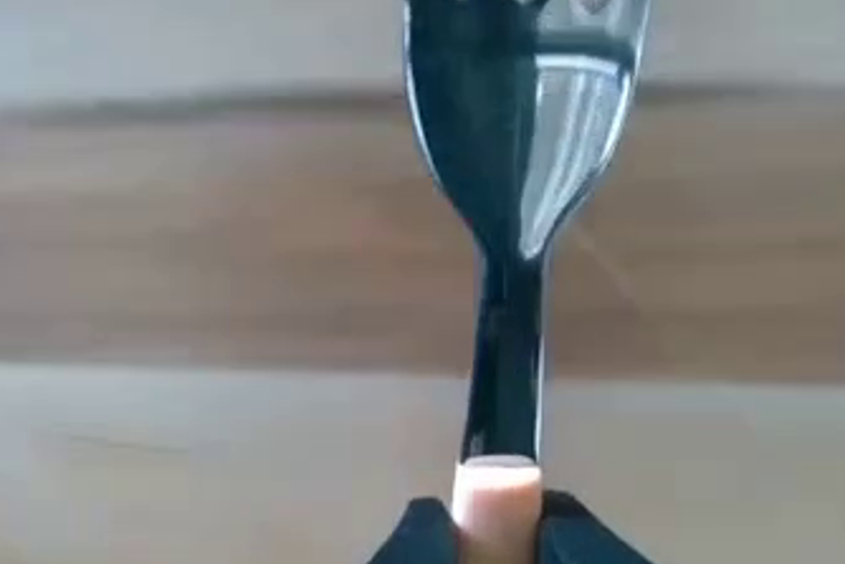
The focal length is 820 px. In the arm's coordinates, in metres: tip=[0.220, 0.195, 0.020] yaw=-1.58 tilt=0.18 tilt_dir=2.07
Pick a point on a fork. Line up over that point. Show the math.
Fork: pixel (519, 59)
Spot straight below the gripper: (501, 423)
Gap right in the image ~ 0.000 m
Gap up in the image ~ 0.057 m
Image right, in the arm's axes = (cos(yaw), sin(yaw)) = (cos(-1.58), sin(-1.58)) = (-0.009, -1.000)
Image up, in the arm's axes = (-sin(yaw), cos(yaw)) = (1.000, -0.009)
Move = gap right * image right + gap up * image up = 0.000 * (-0.009, -1.000) + 0.057 * (1.000, -0.009) = (0.057, -0.001) m
Target = tip + move = (0.220, 0.195) + (0.057, -0.001) = (0.277, 0.194) m
Length of the move = sqrt(0.057**2 + (-0.001)**2) = 0.057 m
Lined up already (within 0.02 m)? 0.057 >= 0.02, so no
